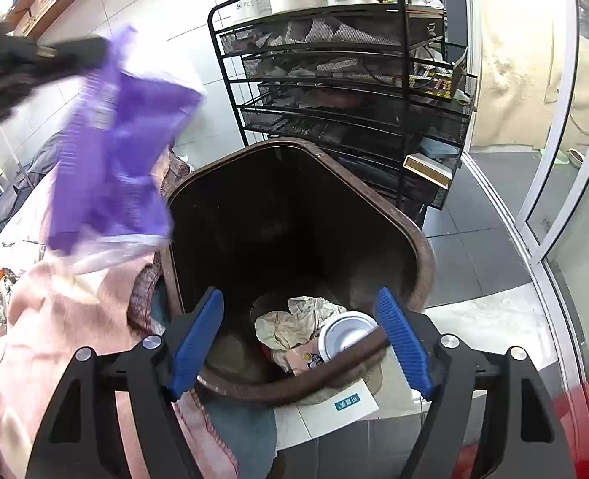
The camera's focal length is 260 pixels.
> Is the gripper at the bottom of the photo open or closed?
The gripper is open.
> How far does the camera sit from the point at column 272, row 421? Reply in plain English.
About 344 millimeters from the camera.
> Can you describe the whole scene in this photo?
A gripper with blue pads reaches toward a dark brown bin that holds crumpled paper and a round white item. Behind the bin is a black rack with several tiers on a grey tiled floor, with a glass panel to the right. Pink fabric is on the left, and a blurry purple item hangs from a dark blurred object at the upper left.
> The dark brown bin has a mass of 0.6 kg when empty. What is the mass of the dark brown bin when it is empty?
The empty bin has a mass of 0.6 kg.
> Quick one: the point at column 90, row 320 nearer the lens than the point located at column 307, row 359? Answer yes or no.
Yes.
